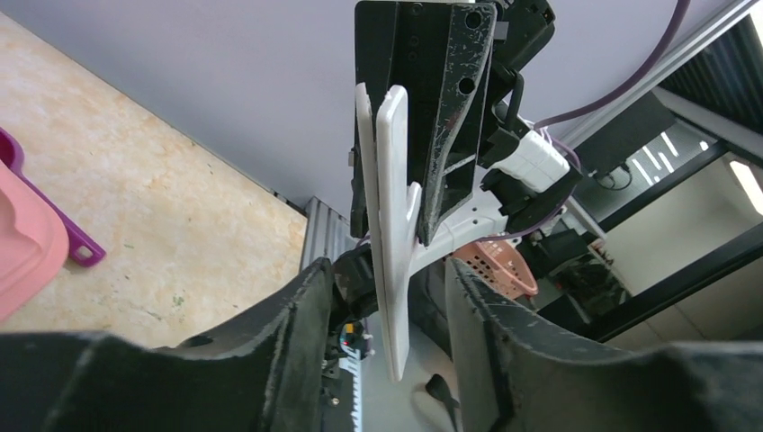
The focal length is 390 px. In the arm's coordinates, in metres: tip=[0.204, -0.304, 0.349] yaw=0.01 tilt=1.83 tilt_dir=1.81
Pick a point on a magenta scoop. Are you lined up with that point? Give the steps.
Magenta scoop: pixel (85, 252)
Spot straight below the gripper: (387, 266)
Gap right in the image ≈ -0.148 m
Gap up in the image ≈ 0.206 m
Image right, in the arm's axes = (cos(yaw), sin(yaw)) = (cos(0.01), sin(0.01)) = (1.000, 0.010)
Image up, in the arm's axes = (-sin(yaw), cos(yaw)) = (-0.010, 1.000)
Move = gap right × image right + gap up × image up = -0.148 × (1.000, 0.010) + 0.206 × (-0.010, 1.000) = (-0.150, 0.205) m
Target = tip + move = (0.204, -0.304) + (-0.150, 0.205) = (0.054, -0.099) m
Distance to move = √((-0.150)² + 0.205²) = 0.254 m
Lined up (within 0.02 m)? 0.254 ≥ 0.02, so no
